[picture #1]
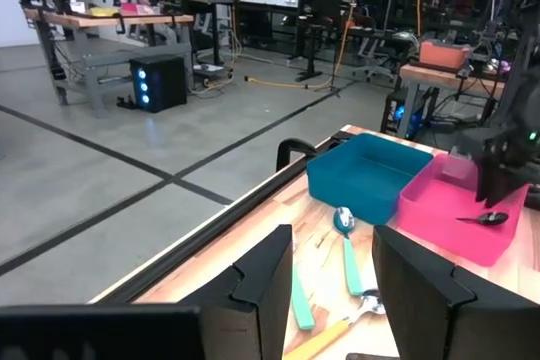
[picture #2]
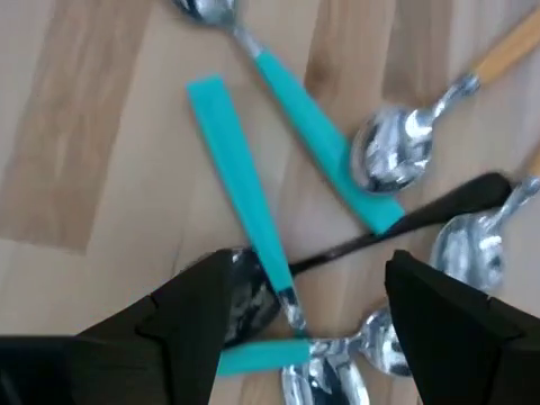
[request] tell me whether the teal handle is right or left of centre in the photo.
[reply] Right
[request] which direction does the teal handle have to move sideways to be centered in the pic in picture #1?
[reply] Left
